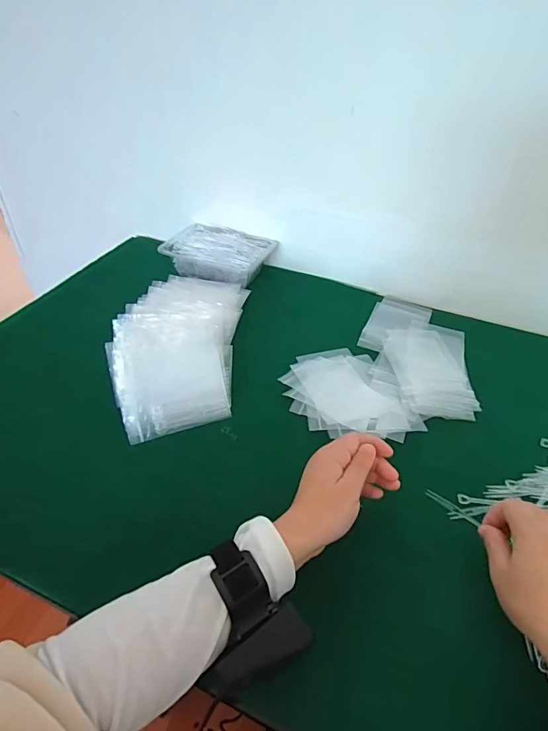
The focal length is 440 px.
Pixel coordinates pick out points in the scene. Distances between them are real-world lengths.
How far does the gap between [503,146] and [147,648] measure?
0.957m

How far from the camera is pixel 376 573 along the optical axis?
1.565 ft

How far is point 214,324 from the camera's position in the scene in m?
0.566

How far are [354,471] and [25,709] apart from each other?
0.276 m

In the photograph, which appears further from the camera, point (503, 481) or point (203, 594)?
point (503, 481)

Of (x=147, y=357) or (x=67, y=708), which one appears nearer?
(x=67, y=708)

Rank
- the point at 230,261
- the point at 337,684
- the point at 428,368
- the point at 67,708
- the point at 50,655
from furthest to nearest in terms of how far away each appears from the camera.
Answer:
the point at 230,261
the point at 428,368
the point at 337,684
the point at 50,655
the point at 67,708

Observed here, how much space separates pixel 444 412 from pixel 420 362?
8.8cm

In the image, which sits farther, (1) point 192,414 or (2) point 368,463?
(1) point 192,414

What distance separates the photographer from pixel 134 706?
29.7 cm

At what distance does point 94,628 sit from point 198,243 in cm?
58.5

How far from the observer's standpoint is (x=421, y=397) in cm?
55.4

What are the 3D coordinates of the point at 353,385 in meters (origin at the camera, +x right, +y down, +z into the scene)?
(0.103, 0.026, 0.573)

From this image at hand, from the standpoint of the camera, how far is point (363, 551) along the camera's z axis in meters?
0.486

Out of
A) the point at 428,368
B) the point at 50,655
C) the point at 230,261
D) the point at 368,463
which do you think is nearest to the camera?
the point at 50,655

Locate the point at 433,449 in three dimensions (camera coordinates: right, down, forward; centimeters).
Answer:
(18.4, 9.6, 50.5)

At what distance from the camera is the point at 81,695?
288 millimetres

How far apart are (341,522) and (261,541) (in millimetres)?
71

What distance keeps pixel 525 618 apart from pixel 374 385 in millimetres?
301

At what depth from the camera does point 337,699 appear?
17.02 inches

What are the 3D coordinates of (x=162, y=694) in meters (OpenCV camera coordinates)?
(-0.078, 0.232, 0.310)

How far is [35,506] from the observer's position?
60.5cm

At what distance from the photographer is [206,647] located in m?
0.326
